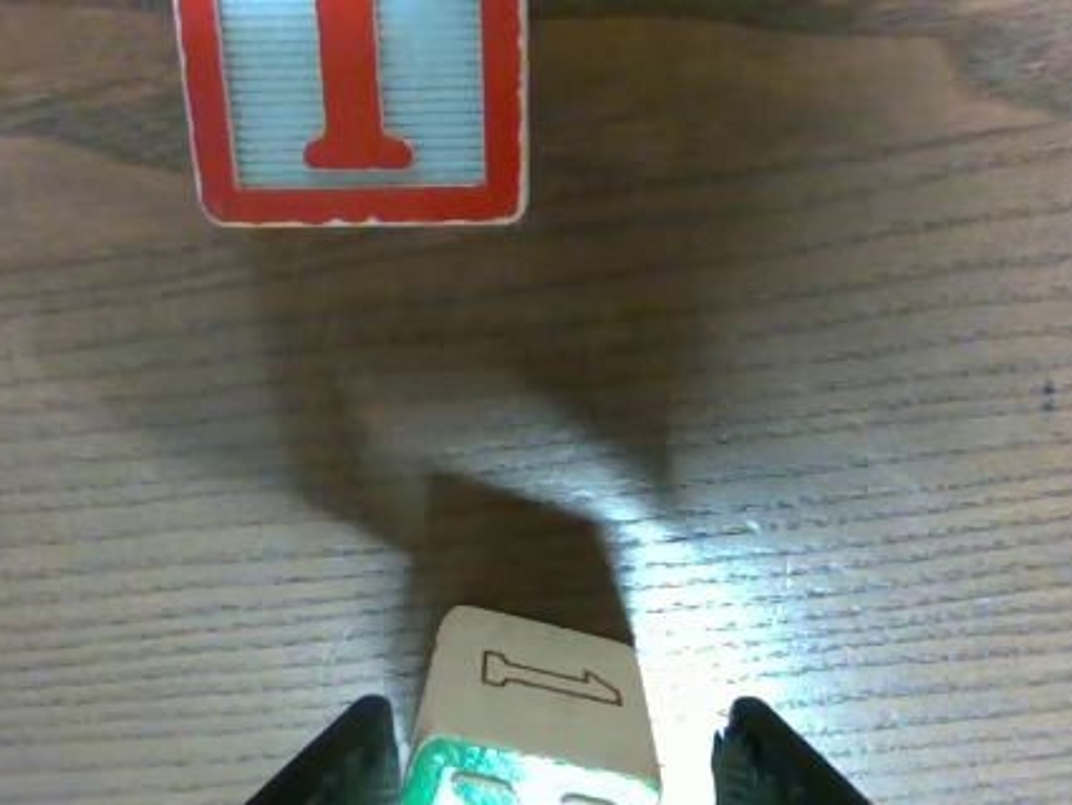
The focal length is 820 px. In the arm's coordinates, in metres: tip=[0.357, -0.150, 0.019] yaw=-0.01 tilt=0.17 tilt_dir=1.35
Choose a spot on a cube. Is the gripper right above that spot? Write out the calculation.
Cube: at (530, 781)
Spot straight below the gripper: (542, 744)
Offset right in the picture ~ -0.001 m
Offset up in the picture ~ -0.001 m
Picture right, in the arm's axes = (cos(yaw), sin(yaw)) = (cos(-0.01), sin(-0.01)) = (1.000, -0.010)
Picture up, in the arm's axes = (-sin(yaw), cos(yaw)) = (0.010, 1.000)
Move = offset right * picture right + offset up * picture up = -0.001 * (1.000, -0.010) + (-0.001) * (0.010, 1.000) = (-0.001, -0.001) m
Target = tip + move = (0.357, -0.150) + (-0.001, -0.001) = (0.356, -0.151) m
Distance to move = sqrt((-0.001)**2 + (-0.001)**2) = 0.001 m
Lined up (within 0.02 m)? 0.001 < 0.02, so yes
